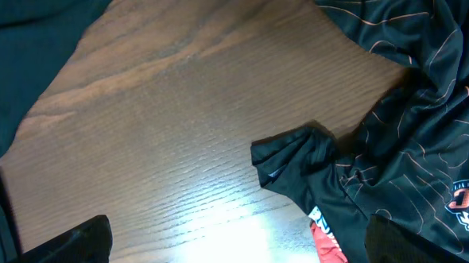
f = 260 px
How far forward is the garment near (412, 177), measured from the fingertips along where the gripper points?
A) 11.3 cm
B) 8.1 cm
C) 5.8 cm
A
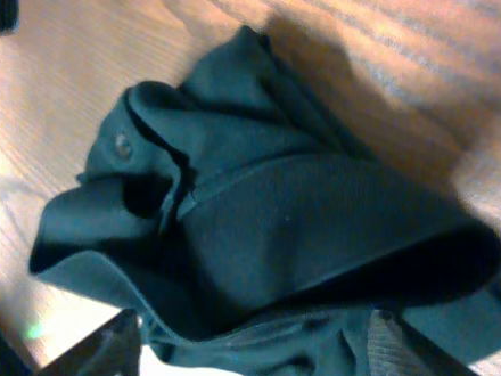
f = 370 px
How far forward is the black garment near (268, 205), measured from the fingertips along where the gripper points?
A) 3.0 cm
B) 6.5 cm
B
